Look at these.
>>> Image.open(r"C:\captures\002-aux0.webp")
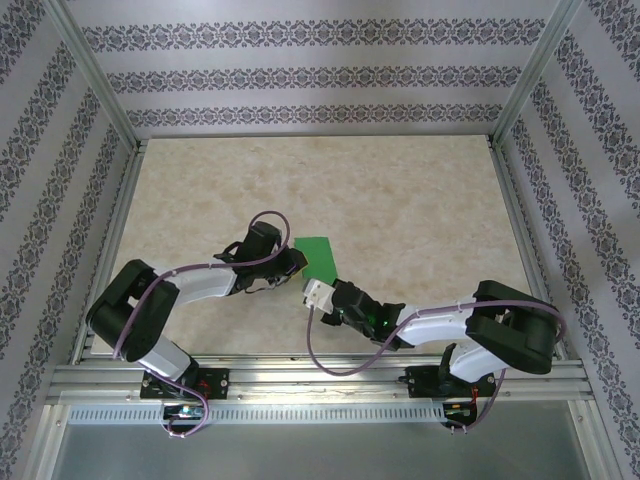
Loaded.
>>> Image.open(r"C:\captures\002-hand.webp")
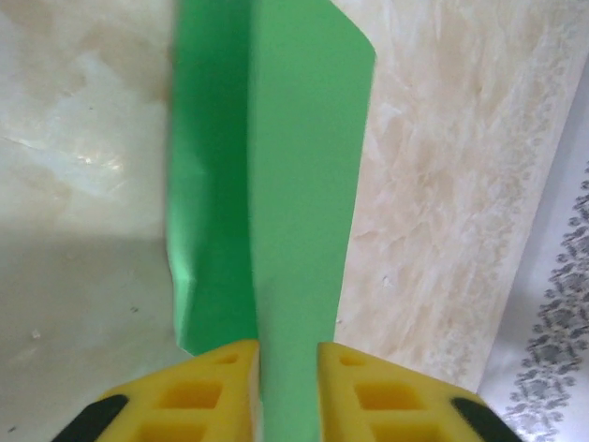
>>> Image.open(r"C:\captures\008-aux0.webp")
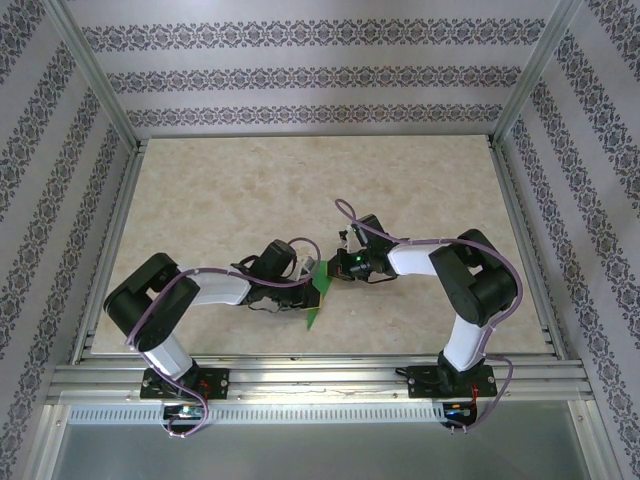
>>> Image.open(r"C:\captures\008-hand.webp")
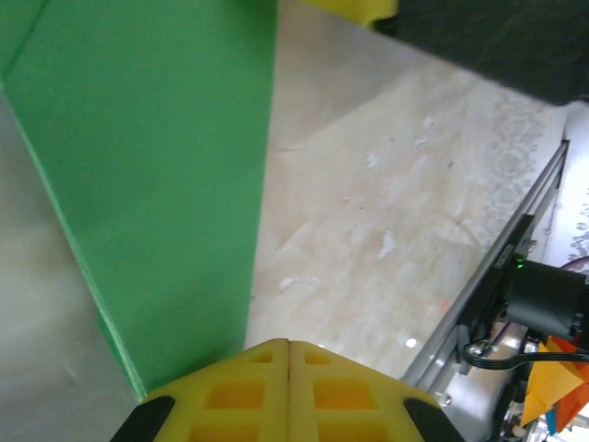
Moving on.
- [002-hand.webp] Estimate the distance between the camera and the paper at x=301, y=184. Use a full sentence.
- The camera is separated from the paper at x=301, y=184 by 5.1 inches.
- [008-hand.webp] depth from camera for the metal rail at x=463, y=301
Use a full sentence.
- Measured from the camera, the metal rail at x=463, y=301 is 11.4 inches away.
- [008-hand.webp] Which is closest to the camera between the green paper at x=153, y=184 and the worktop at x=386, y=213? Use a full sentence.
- Of the green paper at x=153, y=184 and the worktop at x=386, y=213, nearest the camera position is the green paper.
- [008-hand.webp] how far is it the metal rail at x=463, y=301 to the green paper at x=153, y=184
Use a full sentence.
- The green paper at x=153, y=184 lies at a distance from the metal rail at x=463, y=301 of about 11.0 inches.
